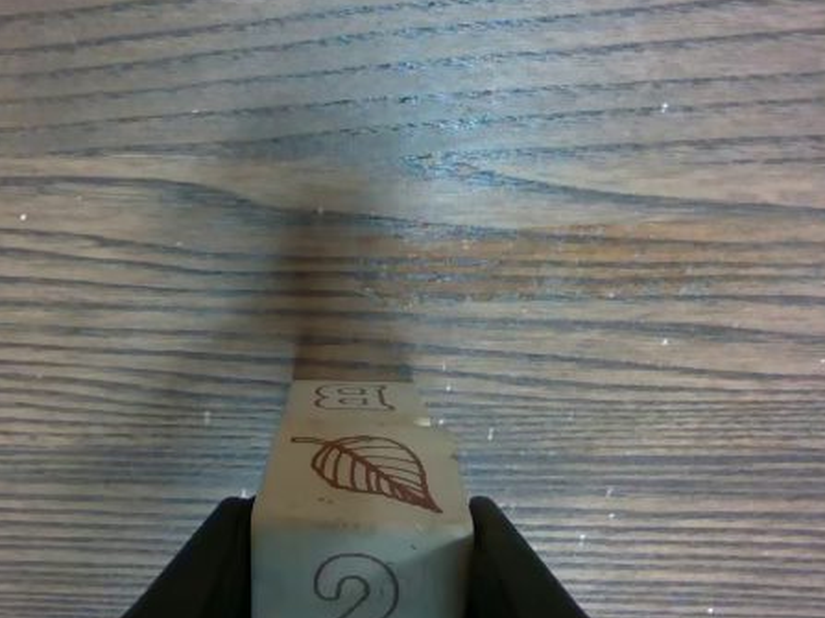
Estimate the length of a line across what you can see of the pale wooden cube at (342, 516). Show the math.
True size ~ 3.0 cm
Endpoints: (253, 516), (469, 516)
Size in pixels = 469 - 253 = 216 px
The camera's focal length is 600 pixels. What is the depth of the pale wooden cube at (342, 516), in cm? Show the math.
Depth = focal length * true size / size in pixels = 600 * 3.0 / 216 = 8.3 cm
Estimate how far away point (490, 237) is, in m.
0.144
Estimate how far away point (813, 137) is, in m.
0.141
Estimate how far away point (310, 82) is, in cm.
13.8
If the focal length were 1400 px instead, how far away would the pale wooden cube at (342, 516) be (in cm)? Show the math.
Depth = focal length * true size / size in pixels = 1400 * 3.0 / 216 = 19.4 cm
